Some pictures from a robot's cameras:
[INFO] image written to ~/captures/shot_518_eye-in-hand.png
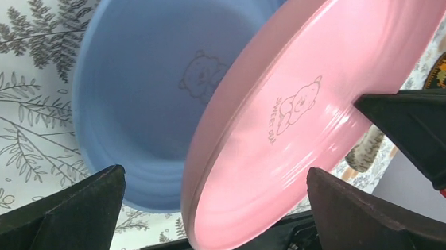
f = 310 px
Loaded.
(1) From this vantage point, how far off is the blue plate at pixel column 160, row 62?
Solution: The camera is separated from the blue plate at pixel column 160, row 62 by 203 millimetres.
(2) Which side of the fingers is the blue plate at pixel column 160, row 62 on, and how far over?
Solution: The horizontal offset in the image from the tool tip to the blue plate at pixel column 160, row 62 is 36 millimetres left.
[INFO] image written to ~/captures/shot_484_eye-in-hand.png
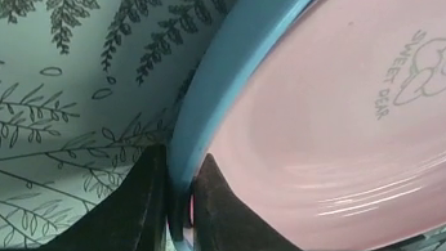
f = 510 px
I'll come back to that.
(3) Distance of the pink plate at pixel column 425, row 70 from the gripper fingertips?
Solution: The pink plate at pixel column 425, row 70 sits 90 millimetres from the gripper's fingertips.
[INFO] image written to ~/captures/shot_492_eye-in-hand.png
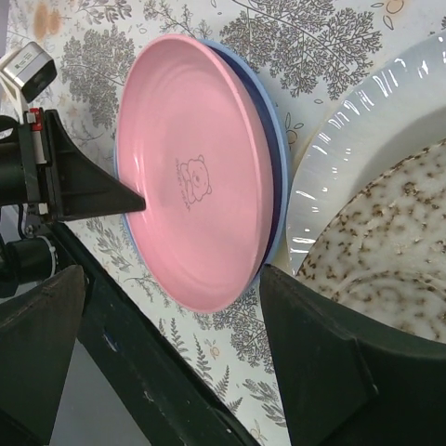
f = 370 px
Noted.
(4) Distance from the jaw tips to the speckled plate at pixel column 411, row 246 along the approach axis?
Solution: Counting only the direction the gripper points, the speckled plate at pixel column 411, row 246 is ahead of the jaw tips by 22 millimetres.
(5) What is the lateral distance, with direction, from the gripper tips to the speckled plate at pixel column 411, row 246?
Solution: The lateral shift required before the jaws line up with the speckled plate at pixel column 411, row 246 is 113 millimetres right.
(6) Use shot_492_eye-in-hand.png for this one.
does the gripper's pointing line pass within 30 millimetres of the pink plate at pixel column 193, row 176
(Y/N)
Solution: N.
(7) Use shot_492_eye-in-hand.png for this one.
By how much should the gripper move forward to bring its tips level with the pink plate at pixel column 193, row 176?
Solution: Counting only the direction the gripper points, the pink plate at pixel column 193, row 176 is ahead of the jaw tips by 139 millimetres.
